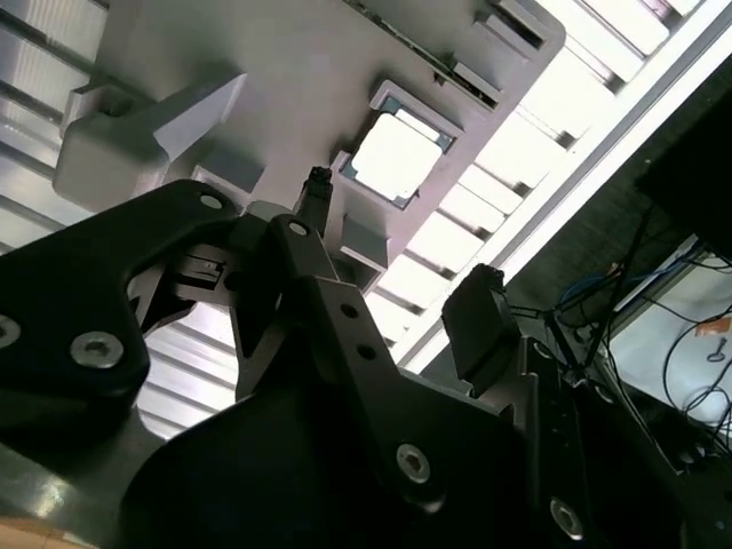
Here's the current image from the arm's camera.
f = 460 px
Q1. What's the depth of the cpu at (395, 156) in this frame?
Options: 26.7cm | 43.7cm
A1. 26.7cm

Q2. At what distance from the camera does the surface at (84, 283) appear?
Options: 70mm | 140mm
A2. 70mm

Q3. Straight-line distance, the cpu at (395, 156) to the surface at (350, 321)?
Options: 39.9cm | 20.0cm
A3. 20.0cm

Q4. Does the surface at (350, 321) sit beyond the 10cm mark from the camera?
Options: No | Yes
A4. No

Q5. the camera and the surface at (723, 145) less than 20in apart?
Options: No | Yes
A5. No

